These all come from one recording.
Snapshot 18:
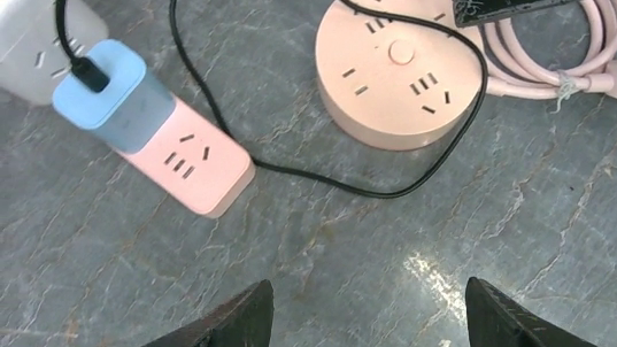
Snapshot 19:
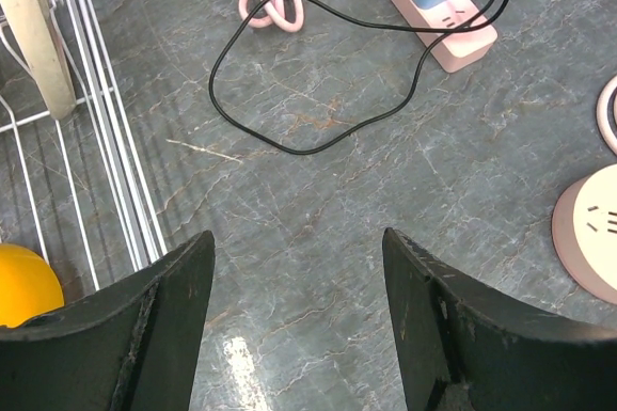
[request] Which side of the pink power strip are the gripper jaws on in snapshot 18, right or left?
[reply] Right
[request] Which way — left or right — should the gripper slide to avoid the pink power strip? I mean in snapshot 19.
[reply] Left
